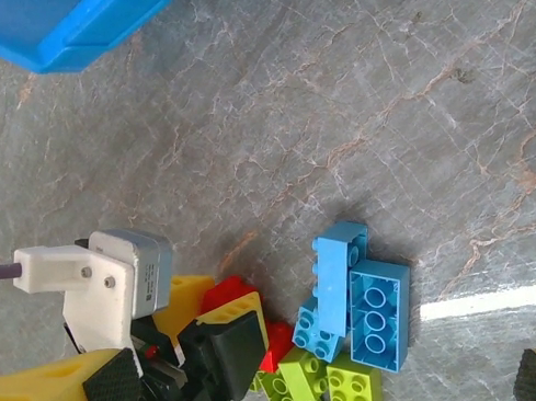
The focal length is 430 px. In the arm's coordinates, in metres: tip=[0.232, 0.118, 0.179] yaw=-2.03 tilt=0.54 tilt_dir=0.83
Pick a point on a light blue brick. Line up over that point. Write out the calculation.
Light blue brick: pixel (379, 286)
Spot straight below the gripper: (478, 189)
Gap right in the picture ≈ -0.045 m
Gap up in the picture ≈ -0.060 m
Picture right, in the arm's axes = (cos(yaw), sin(yaw)) = (cos(-2.03), sin(-2.03)) = (-0.443, -0.896)
Picture up, in the arm's axes = (-sin(yaw), cos(yaw)) = (0.896, -0.443)
Move = gap right · picture right + gap up · picture up = -0.045 · (-0.443, -0.896) + (-0.060) · (0.896, -0.443) = (-0.034, 0.067) m
Target = tip + move = (0.232, 0.118) + (-0.034, 0.067) = (0.198, 0.185) m
Length of the move = √((-0.034)² + 0.067²) = 0.075 m
Lined up already (within 0.02 m)? 0.075 ≥ 0.02, so no
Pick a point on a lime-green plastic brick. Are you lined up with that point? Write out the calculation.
Lime-green plastic brick: pixel (355, 382)
Spot straight below the gripper: (478, 189)
Gap right in the picture ≈ -0.059 m
Gap up in the picture ≈ -0.135 m
Picture right, in the arm's axes = (cos(yaw), sin(yaw)) = (cos(-2.03), sin(-2.03)) = (-0.443, -0.896)
Picture up, in the arm's axes = (-sin(yaw), cos(yaw)) = (0.896, -0.443)
Move = gap right · picture right + gap up · picture up = -0.059 · (-0.443, -0.896) + (-0.135) · (0.896, -0.443) = (-0.095, 0.113) m
Target = tip + move = (0.232, 0.118) + (-0.095, 0.113) = (0.137, 0.231) m
Length of the move = √((-0.095)² + 0.113²) = 0.148 m
Lined up (within 0.02 m)? 0.148 ≥ 0.02, so no
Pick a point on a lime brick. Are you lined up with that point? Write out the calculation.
Lime brick: pixel (301, 369)
Spot straight below the gripper: (478, 189)
Gap right in the picture ≈ -0.094 m
Gap up in the picture ≈ -0.129 m
Picture right, in the arm's axes = (cos(yaw), sin(yaw)) = (cos(-2.03), sin(-2.03)) = (-0.443, -0.896)
Picture up, in the arm's axes = (-sin(yaw), cos(yaw)) = (0.896, -0.443)
Move = gap right · picture right + gap up · picture up = -0.094 · (-0.443, -0.896) + (-0.129) · (0.896, -0.443) = (-0.074, 0.141) m
Target = tip + move = (0.232, 0.118) + (-0.074, 0.141) = (0.158, 0.259) m
Length of the move = √((-0.074)² + 0.141²) = 0.159 m
Lined up (within 0.02 m)? 0.159 ≥ 0.02, so no
